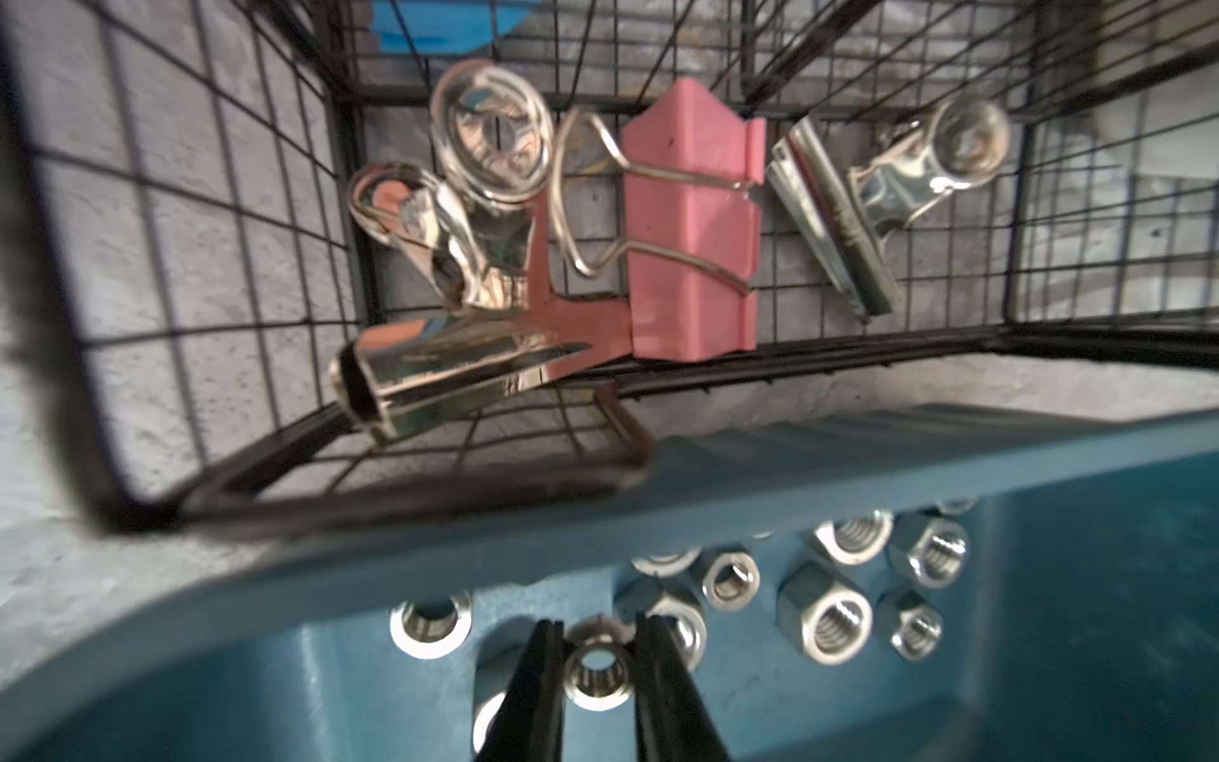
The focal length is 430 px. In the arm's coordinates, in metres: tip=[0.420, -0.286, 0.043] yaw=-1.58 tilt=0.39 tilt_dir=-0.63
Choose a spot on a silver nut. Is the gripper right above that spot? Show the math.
Silver nut: pixel (654, 599)
Going straight down, the gripper lands at: (598, 631)
Error right in the picture ≈ 0.019 m
Error up in the picture ≈ -0.006 m, after correcting for the viewing angle (in raw pixels, the point is above the landing spot)
Picture right, in the arm's axes = (cos(yaw), sin(yaw)) = (cos(-1.58), sin(-1.58)) = (-0.009, -1.000)
Picture up, in the arm's axes = (-sin(yaw), cos(yaw)) = (1.000, -0.009)
Move = error right × picture right + error up × picture up = 0.019 × (-0.009, -1.000) + (-0.006) × (1.000, -0.009) = (-0.006, -0.019) m
Target = tip + move = (0.420, -0.286) + (-0.006, -0.019) = (0.414, -0.305) m
Length of the move = √((-0.006)² + (-0.019)²) = 0.01992 m
Lined up (within 0.02 m)? 0.01992 < 0.02, so yes
